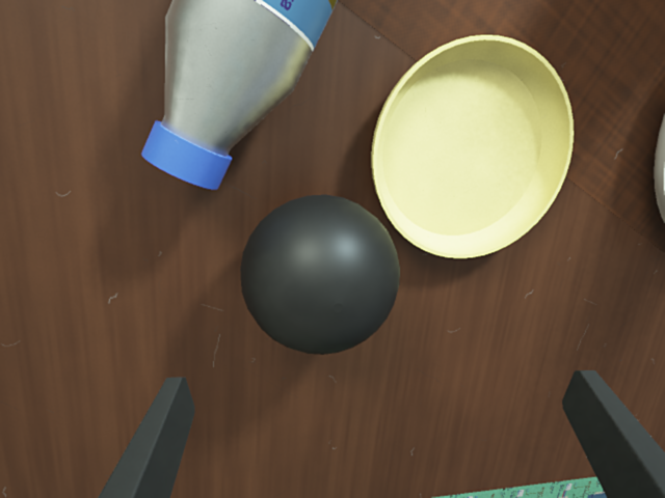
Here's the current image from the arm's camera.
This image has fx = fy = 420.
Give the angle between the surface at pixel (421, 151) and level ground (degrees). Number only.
0
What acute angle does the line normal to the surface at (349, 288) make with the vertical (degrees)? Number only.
11
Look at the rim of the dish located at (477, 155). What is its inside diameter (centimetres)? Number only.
9.8
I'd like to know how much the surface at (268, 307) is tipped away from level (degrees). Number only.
48
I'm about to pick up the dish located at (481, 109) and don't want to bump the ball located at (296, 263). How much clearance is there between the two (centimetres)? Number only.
1.0
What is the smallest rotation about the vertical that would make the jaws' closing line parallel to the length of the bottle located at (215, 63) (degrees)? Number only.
60
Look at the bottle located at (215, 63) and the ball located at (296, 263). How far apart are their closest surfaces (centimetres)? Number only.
2.1
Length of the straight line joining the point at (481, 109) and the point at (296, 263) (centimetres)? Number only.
12.4
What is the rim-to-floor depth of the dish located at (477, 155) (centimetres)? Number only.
1.2
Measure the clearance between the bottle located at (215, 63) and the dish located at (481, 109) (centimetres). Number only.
3.9
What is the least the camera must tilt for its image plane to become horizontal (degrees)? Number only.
22
